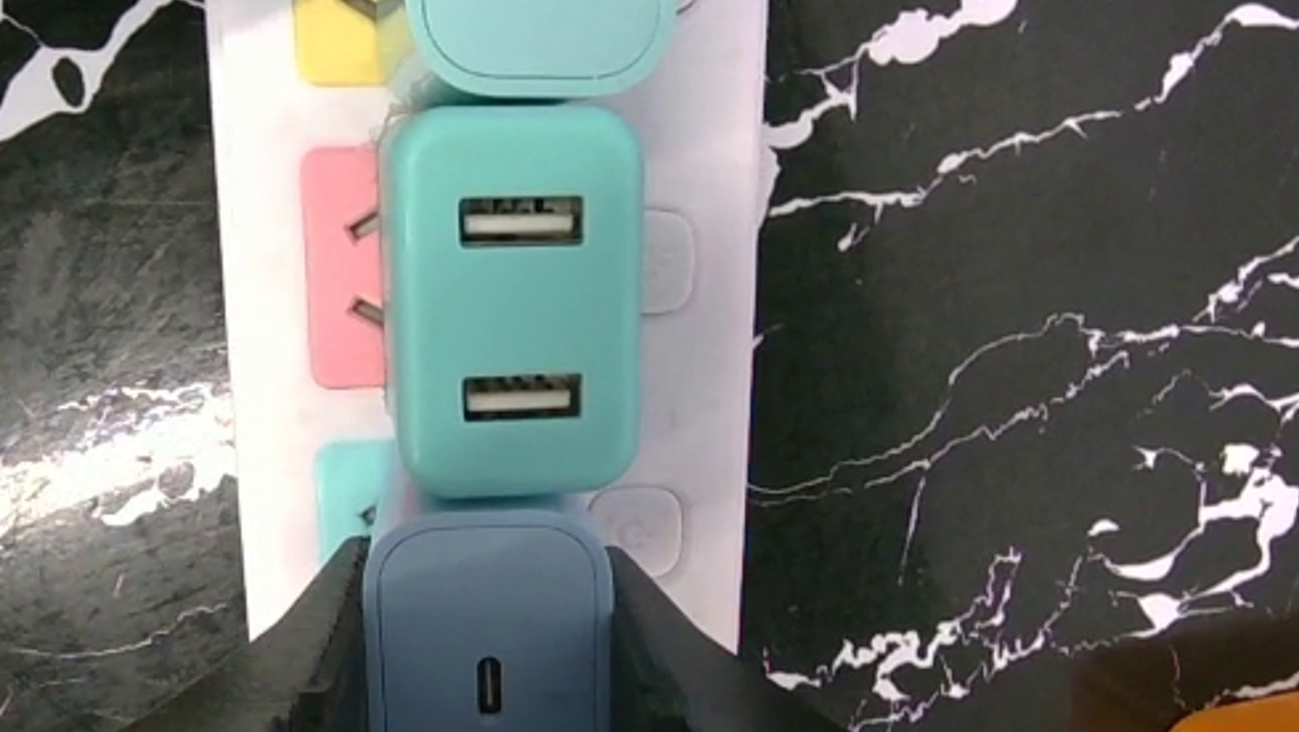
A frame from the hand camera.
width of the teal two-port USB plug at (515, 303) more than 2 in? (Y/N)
N

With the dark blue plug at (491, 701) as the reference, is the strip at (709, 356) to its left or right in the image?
Right

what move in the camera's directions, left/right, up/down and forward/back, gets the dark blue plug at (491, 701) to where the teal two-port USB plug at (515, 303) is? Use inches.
0.1 in to the right, 1.8 in up, 0.4 in back

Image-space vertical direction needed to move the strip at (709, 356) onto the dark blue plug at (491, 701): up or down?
Down

